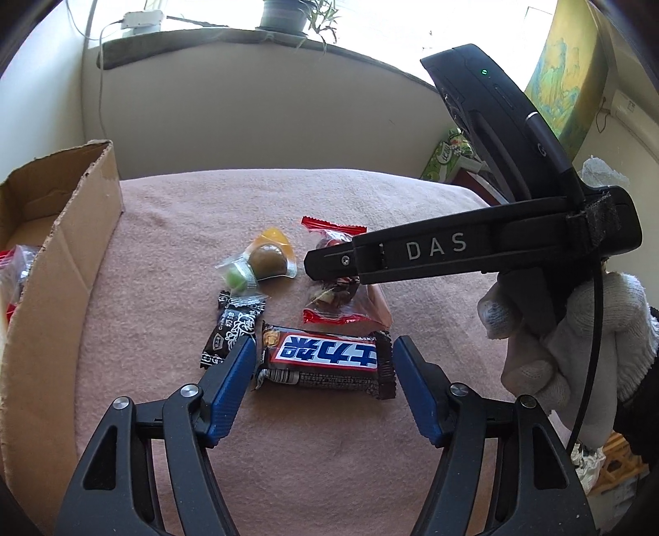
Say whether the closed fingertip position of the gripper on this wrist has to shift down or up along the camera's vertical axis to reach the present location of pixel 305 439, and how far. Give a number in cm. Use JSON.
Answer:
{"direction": "down", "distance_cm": 4.6}

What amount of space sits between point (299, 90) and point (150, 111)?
380 mm

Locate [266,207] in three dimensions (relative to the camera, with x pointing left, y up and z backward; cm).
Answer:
(5.1, 5.8, -21.4)

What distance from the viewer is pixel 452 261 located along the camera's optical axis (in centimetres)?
7.4

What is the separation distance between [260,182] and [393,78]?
2.148 ft

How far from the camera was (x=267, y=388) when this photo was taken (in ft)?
0.388

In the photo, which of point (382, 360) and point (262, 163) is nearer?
point (382, 360)

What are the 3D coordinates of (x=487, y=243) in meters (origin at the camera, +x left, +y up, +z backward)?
(-0.050, 0.009, -0.067)

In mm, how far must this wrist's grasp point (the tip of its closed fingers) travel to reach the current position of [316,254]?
50

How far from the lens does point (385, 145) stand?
76.7 cm

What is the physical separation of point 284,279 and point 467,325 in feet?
0.496

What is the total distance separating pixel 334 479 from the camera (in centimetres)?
9.2

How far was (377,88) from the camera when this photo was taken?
0.589 meters

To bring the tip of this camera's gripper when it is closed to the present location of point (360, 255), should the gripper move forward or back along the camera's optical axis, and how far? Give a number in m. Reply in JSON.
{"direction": "back", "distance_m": 0.037}

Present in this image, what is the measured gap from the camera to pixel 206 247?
167 millimetres

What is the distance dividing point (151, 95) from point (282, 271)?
1.960 feet

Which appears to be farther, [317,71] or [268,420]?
[317,71]

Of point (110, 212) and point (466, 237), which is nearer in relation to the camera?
point (466, 237)

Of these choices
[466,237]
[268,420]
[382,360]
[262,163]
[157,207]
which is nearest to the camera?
[466,237]

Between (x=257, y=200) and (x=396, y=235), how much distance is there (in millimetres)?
168

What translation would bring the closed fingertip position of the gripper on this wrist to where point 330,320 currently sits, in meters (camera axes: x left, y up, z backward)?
(-0.003, 0.008, -0.011)

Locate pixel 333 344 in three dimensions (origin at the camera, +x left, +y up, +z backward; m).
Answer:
(-0.005, -0.036, -0.127)

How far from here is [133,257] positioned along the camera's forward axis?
141 mm

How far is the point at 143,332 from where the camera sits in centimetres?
11.4

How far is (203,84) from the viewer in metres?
0.419

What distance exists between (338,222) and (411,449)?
0.621 ft

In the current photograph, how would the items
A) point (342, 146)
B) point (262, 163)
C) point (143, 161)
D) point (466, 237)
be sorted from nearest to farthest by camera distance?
point (466, 237), point (143, 161), point (262, 163), point (342, 146)
